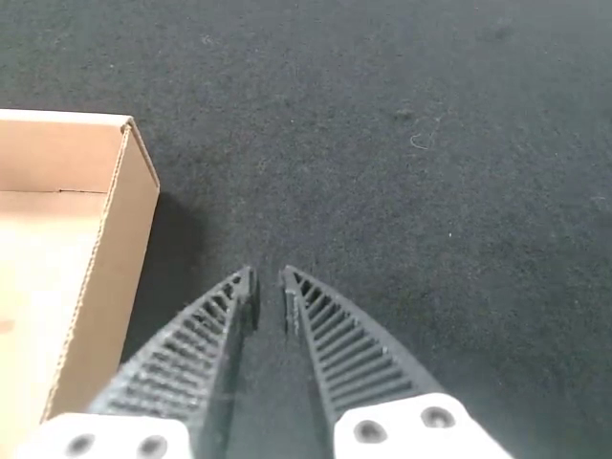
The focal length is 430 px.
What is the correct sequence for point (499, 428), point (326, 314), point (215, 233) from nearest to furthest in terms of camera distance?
point (326, 314) → point (499, 428) → point (215, 233)

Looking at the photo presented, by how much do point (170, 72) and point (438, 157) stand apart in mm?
166

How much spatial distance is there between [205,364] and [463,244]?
149 millimetres

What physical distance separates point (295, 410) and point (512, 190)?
0.150 metres

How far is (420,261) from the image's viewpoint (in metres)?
0.201

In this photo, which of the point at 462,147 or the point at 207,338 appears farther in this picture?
the point at 462,147

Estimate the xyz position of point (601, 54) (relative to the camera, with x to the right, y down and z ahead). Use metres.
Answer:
(0.190, -0.107, 0.274)

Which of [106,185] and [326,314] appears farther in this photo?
[106,185]

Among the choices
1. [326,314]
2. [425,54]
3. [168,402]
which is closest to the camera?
[168,402]

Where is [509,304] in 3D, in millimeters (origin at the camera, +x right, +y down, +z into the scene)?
(91, 35, 190)

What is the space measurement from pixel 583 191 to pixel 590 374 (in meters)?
0.093

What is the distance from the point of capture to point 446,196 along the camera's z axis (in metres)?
0.219

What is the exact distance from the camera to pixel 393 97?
0.834 feet

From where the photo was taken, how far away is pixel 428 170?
22.7cm

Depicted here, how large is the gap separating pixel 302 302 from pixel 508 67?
0.231m

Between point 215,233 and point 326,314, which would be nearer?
point 326,314

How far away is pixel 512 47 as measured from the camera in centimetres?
27.7

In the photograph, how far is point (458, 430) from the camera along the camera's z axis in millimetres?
76

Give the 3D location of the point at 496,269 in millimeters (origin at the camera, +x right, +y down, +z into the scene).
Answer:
(89, 21, 199)

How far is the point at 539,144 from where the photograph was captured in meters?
0.236

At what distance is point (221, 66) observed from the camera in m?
0.268

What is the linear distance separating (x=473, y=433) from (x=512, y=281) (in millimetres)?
136

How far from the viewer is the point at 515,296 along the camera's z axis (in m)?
0.192
